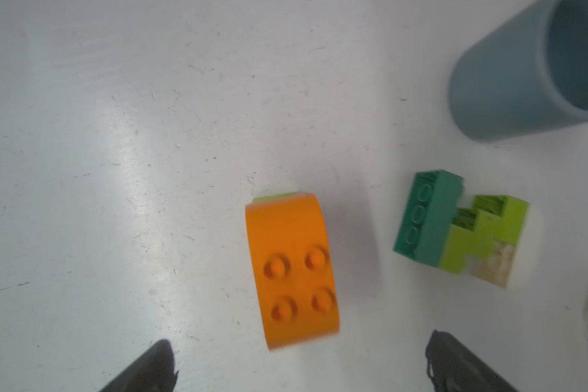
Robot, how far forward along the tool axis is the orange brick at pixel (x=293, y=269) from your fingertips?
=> Approximately 1.9cm.
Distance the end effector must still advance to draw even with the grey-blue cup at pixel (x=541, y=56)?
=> Approximately 8.9cm.
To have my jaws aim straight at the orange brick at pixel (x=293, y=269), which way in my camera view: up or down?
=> Up.
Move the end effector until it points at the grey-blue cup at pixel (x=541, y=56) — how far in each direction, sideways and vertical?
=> 12.7cm right / 9.3cm up.
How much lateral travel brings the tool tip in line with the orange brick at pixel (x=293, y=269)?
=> 0.1cm left.
